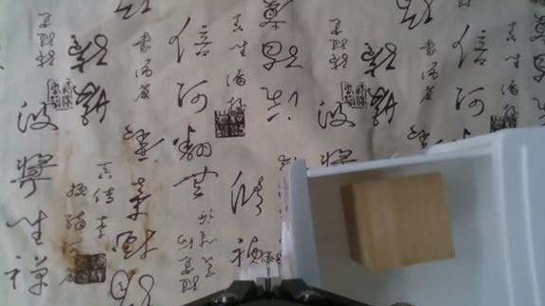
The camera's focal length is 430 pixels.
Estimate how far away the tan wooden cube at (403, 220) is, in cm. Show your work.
Physical size ≈ 7.6 cm
Endpoints: (347, 230), (448, 213)
Size in the image = √((448 - 347)² + (230 - 213)²) = 102 px
Depth = focal length · physical size / size in the image = 430 · 7.6 / 102 = 32.0 cm
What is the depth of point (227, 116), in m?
0.447
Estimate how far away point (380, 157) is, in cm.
46.2
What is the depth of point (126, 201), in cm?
43.7
